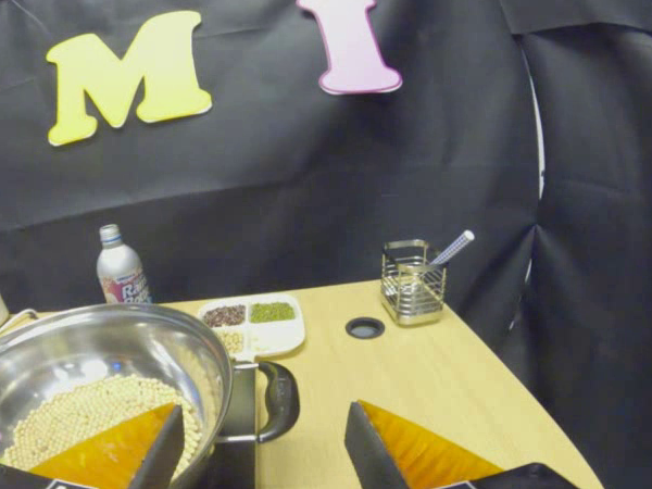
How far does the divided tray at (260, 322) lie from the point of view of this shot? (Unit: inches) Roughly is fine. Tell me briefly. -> About 19 inches.
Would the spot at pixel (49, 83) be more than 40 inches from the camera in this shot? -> No.
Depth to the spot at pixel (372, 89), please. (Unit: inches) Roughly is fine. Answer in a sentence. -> The camera is 24 inches from the spot at pixel (372, 89).
